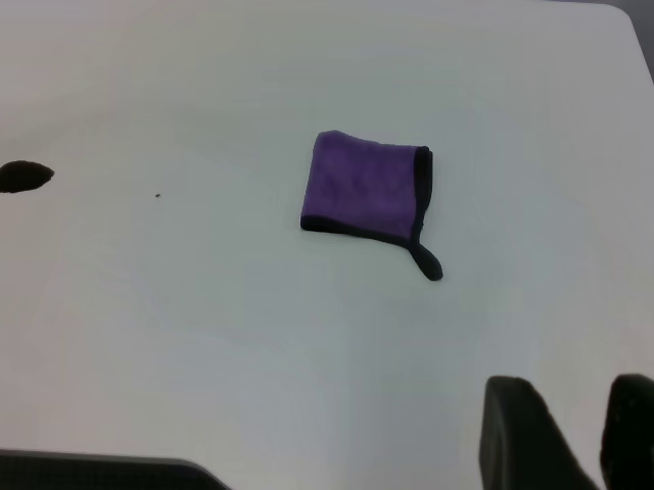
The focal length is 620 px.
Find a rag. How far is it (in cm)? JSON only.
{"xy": [367, 188], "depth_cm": 58.4}
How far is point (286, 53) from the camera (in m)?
0.71
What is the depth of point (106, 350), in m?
0.50
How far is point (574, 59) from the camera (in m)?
0.71
